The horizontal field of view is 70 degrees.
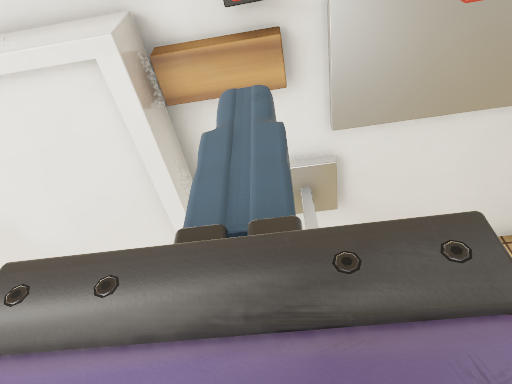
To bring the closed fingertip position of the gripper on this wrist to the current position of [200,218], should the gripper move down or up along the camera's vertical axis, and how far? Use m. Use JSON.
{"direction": "down", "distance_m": 0.037}

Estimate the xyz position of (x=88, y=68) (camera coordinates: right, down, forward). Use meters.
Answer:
(-0.166, -0.123, 0.361)

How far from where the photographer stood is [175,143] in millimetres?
470

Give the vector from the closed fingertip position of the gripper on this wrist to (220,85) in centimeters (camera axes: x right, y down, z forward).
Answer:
(-3.7, -8.8, 25.5)

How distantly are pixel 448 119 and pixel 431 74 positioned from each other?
8.2 centimetres

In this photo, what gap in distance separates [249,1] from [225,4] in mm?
23

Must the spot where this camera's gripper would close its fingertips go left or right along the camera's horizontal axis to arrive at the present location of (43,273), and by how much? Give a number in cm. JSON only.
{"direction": "left", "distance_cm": 3.9}

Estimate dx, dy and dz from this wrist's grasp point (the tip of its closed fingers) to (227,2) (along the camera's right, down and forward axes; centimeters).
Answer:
(-2.5, -15.3, 20.2)

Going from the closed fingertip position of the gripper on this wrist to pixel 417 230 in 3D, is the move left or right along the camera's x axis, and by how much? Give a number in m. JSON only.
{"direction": "right", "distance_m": 0.031}

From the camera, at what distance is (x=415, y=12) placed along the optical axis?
1.209 feet

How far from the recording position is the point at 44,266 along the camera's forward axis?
0.073 metres

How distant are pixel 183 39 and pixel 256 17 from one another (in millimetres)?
83

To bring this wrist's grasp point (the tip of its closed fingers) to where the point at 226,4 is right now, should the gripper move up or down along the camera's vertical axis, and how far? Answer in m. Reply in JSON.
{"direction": "up", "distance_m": 0.151}

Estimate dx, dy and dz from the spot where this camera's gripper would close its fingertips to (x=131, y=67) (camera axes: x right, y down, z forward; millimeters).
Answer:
(-121, -92, 209)

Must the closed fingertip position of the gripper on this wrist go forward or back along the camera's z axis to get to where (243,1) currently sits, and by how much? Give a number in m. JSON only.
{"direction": "forward", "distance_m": 0.201}

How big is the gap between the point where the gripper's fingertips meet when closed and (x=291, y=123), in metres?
0.326

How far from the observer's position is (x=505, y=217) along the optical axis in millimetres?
587

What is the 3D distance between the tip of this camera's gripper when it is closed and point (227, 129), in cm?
3.5

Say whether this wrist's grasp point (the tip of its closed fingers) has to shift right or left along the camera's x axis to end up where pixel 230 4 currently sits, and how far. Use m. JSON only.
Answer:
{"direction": "left", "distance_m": 0.022}

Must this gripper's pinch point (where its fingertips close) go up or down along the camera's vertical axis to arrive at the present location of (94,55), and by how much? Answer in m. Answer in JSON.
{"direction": "up", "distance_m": 0.096}
